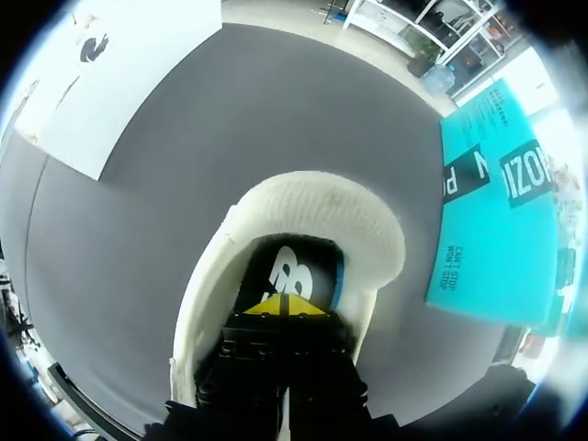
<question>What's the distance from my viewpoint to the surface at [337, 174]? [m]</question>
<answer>The surface at [337, 174] sits about 0.17 metres away.</answer>
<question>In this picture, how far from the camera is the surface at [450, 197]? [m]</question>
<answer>The camera is 0.17 metres from the surface at [450, 197].</answer>
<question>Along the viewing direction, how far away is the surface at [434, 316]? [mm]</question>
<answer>Maybe 167 millimetres.</answer>
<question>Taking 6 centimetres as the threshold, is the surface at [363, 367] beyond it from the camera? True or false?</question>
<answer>True.</answer>
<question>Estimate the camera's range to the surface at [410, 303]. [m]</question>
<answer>Depth: 0.16 metres.</answer>
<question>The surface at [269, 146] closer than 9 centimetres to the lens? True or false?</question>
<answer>False.</answer>
